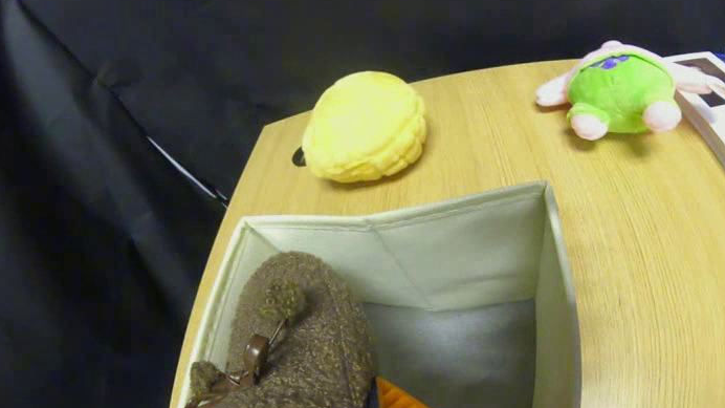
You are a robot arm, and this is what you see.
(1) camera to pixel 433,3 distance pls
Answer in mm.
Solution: Approx. 467 millimeters.
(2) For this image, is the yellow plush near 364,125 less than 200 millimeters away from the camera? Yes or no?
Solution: No.
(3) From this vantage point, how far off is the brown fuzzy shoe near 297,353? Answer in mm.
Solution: Approx. 120 millimeters.
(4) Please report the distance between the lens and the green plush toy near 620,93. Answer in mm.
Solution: Approx. 260 millimeters.
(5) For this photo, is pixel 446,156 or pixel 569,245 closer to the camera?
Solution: Pixel 569,245.
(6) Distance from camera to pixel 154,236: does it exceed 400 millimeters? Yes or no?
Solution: Yes.
